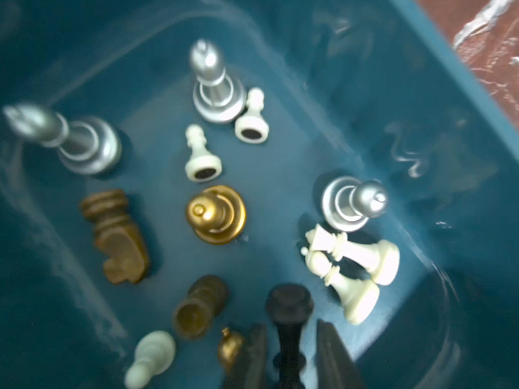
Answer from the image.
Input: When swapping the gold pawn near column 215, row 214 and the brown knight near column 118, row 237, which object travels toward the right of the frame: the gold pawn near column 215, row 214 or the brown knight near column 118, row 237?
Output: the brown knight
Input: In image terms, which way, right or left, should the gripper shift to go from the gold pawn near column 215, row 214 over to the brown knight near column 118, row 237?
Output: left
